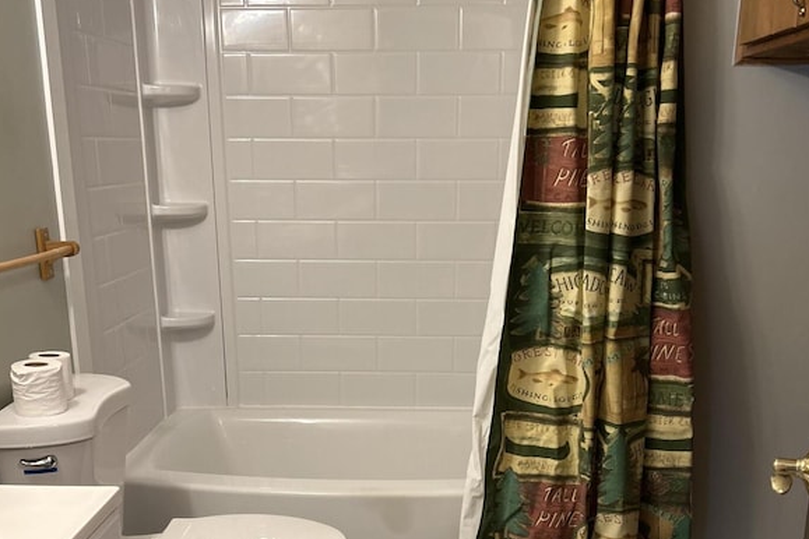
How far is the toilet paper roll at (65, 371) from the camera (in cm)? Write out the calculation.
Edges: (30, 354), (72, 400)
Actual span: about 13.7 cm
Apparent span = sqrt((72 - 30)^2 + (400 - 354)^2) = 62 px
Focal length: about 890 px
Distance = focal length * actual span / apparent span = 890 * 13.7 / 62 = 196.7 cm
